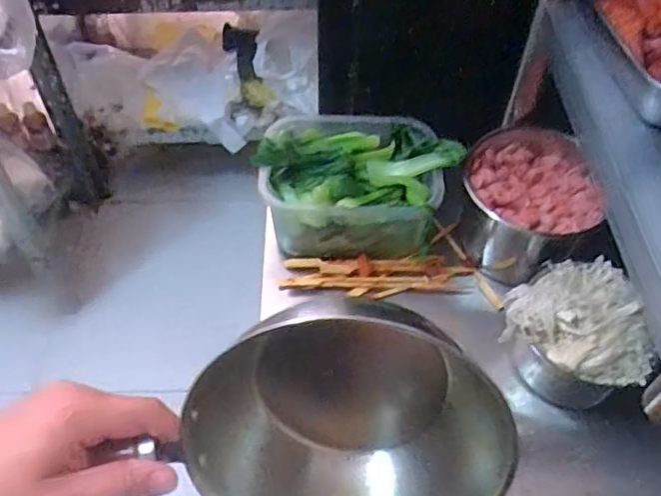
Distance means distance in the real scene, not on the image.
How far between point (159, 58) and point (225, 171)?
15.43 inches

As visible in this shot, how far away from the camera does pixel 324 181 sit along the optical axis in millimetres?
611

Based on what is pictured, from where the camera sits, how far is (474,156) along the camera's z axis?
0.657m

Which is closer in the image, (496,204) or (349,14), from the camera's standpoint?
(496,204)

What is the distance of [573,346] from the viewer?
523 millimetres

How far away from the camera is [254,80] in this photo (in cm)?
158.9

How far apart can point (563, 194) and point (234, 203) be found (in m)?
1.374

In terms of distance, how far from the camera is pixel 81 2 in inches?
53.85

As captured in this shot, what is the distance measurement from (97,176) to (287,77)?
2.063ft

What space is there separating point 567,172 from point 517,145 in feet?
0.203

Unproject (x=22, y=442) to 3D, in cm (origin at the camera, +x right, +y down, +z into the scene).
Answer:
(-15.4, 9.7, 30.0)

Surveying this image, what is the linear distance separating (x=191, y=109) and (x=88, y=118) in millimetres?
280

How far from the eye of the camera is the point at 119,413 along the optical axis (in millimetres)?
315

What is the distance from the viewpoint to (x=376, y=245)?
2.118 ft

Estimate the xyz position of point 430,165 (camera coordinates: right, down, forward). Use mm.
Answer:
(105, -86, 627)

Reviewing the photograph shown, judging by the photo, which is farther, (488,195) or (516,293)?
(488,195)

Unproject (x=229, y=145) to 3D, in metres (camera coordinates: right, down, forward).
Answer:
(-0.285, -0.288, 1.689)

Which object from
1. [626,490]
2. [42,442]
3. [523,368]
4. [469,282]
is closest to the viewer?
[42,442]

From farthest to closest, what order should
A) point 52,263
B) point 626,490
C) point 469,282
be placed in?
point 52,263, point 469,282, point 626,490

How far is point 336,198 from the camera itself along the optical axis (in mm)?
608

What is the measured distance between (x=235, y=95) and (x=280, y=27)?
8.60 inches

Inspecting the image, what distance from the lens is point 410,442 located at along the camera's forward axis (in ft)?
1.335

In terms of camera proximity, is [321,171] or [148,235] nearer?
[321,171]
